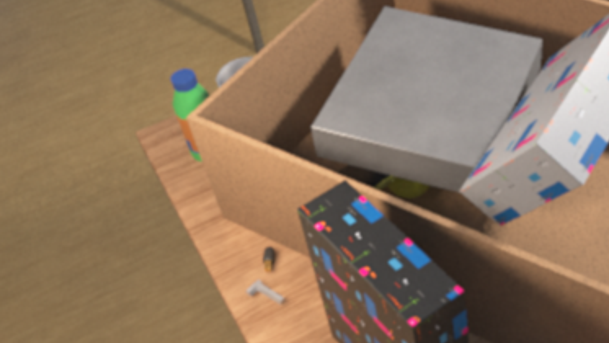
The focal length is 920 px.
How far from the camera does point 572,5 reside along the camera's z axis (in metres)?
1.10

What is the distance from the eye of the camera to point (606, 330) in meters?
0.82

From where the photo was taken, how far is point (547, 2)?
3.686 feet

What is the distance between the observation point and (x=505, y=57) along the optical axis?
108.0cm
